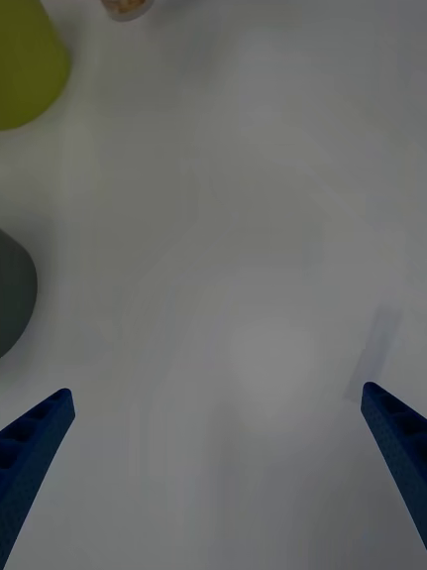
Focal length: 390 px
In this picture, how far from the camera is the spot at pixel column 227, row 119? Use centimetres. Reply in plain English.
Roughly 43.9cm.
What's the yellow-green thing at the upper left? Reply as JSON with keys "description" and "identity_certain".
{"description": "smooth yellow-green rounded object, partly cut off by the frame, possibly a cup or container", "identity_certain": false}
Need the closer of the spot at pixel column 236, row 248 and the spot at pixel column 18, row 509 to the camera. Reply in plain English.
That would be the spot at pixel column 18, row 509.
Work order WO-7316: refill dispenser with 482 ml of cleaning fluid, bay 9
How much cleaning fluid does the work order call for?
482 ml
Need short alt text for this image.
Blue gripper fingers over a mostly bare pale surface
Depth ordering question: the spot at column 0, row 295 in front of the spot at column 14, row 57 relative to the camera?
yes
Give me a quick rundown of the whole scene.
A mostly empty pale surface seen from a wrist or gripper camera, with two blue gripper fingers at the lower corners. A yellow-green rounded object and a dark gray-green one are cut off at the left edge, and a small round item with brownish contents peeks in at the top. The lighting is fairly dim.
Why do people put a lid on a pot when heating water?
The lid traps heat and steam, so the water boils faster and uses less energy.
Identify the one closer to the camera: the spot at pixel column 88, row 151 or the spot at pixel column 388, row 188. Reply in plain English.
The spot at pixel column 388, row 188 is closer to the camera.
